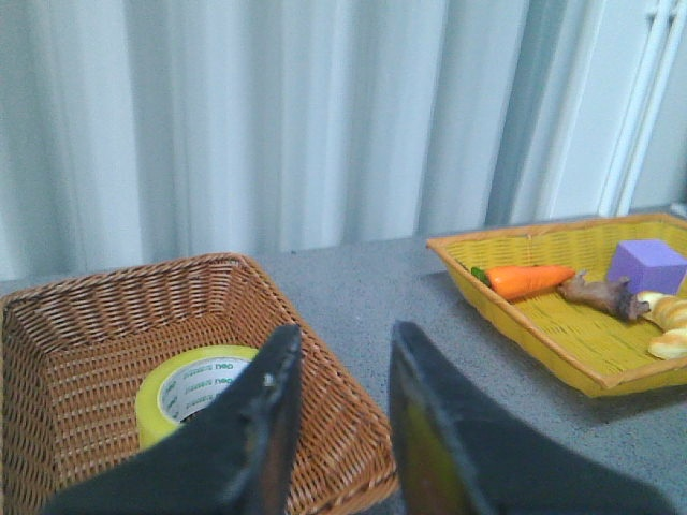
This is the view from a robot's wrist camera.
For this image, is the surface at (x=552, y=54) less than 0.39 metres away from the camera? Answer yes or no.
no
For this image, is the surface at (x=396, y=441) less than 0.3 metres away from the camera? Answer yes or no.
yes
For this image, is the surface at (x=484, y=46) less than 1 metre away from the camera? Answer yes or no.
yes
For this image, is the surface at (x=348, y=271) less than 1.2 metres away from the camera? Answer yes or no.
yes
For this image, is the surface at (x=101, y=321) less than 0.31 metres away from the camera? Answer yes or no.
no
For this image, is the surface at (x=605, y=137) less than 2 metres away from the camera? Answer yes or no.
yes
